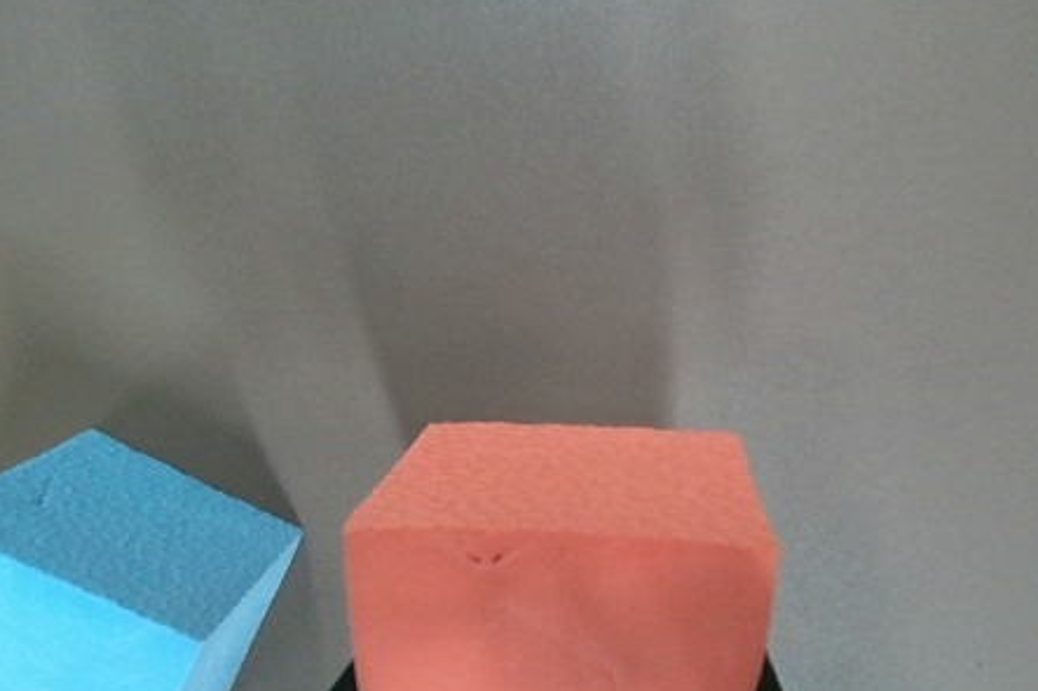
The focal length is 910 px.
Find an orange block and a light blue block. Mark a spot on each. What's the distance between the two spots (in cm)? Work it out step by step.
Orange block: pixel (561, 584), depth ≈ 12.1 cm
Light blue block: pixel (78, 600), depth ≈ 17.5 cm
Gap across the image ≈ 9.9 cm
Depth gap = 17.5 - 12.1 = 5.4 cm
Straight-line distance = √(gap across the image² + depth gap²) = √(9.9² + 5.4²) = 11.3 cm
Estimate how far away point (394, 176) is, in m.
0.22
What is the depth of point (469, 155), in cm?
21.7
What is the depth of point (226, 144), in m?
0.22
